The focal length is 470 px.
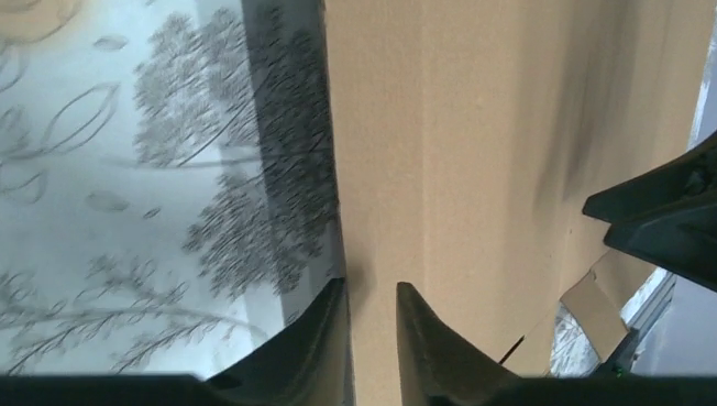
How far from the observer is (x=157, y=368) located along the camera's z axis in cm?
13.6

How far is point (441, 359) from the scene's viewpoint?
0.08m

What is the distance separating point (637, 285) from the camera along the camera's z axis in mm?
498

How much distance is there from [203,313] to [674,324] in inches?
32.60

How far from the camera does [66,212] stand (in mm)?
113

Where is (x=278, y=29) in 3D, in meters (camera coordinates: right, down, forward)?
(-0.023, -0.051, 0.142)

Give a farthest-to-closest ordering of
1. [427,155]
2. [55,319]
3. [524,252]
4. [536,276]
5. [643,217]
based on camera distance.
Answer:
[536,276], [524,252], [643,217], [427,155], [55,319]

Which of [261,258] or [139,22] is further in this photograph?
[261,258]

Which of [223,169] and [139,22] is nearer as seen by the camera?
[139,22]

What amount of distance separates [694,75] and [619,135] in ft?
0.74

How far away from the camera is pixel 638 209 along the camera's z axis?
29.7 centimetres

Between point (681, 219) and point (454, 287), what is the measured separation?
12.4cm

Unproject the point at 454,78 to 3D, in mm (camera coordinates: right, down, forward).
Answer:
(40, -51, 195)

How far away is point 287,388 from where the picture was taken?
6.8 cm

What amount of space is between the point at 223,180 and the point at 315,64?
48 mm

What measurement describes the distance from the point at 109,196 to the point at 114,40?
0.120ft

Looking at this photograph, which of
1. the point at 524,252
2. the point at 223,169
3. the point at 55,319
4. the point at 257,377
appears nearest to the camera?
the point at 257,377

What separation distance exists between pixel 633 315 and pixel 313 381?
2.040 feet

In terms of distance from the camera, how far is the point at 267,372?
0.08 meters

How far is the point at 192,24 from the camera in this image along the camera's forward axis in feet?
0.41

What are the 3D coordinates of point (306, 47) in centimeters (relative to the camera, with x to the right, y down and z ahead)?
(-1.6, -4.8, 15.0)

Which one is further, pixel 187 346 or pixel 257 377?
pixel 187 346

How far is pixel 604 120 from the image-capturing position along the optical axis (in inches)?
13.06
